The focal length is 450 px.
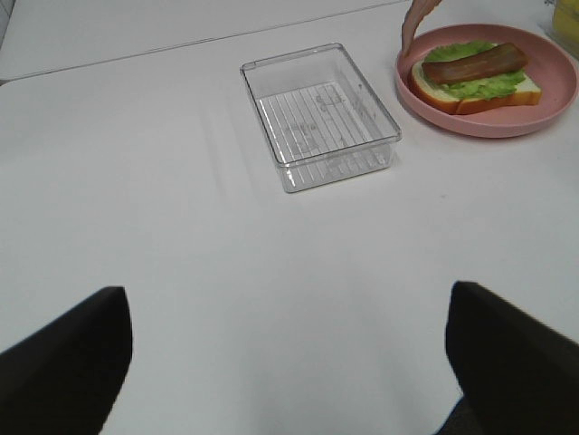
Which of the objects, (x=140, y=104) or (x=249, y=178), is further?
(x=140, y=104)

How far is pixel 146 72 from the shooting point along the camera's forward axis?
0.641 meters

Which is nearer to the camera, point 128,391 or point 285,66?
point 128,391

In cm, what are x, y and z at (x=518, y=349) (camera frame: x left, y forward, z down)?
(-4.6, 8.9, 3.0)

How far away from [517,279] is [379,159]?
172 mm

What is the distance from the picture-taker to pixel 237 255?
428 millimetres

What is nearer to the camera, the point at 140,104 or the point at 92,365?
the point at 92,365

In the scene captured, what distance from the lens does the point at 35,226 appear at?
467 millimetres

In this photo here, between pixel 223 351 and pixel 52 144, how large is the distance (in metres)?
0.355

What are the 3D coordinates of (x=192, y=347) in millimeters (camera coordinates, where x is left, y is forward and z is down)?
(79, 371, 123)

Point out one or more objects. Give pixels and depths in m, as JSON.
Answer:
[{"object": "tray", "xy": [321, 112], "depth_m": 0.559}]

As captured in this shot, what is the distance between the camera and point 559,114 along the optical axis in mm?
486

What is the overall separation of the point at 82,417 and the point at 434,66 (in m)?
0.541

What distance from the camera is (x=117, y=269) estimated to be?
1.397 feet

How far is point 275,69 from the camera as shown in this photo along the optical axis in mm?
566

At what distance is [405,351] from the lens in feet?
1.170

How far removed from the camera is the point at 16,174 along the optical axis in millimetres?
521

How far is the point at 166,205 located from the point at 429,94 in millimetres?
328
